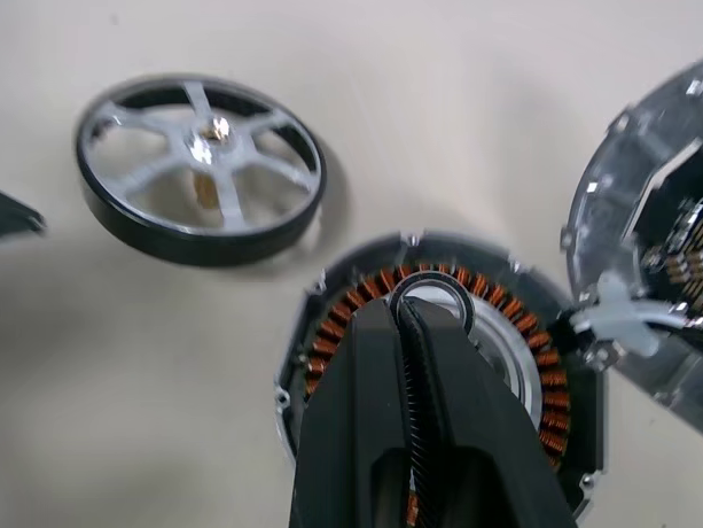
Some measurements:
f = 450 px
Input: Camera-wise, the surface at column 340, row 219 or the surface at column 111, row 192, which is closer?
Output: surface at column 111, row 192
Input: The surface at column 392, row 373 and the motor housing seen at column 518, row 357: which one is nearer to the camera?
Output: surface at column 392, row 373
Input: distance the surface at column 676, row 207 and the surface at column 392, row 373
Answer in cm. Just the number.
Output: 9.0
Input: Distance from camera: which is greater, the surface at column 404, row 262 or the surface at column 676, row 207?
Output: surface at column 404, row 262
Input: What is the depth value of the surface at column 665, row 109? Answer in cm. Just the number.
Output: 10.8
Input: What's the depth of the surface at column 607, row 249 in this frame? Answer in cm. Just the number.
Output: 12.0
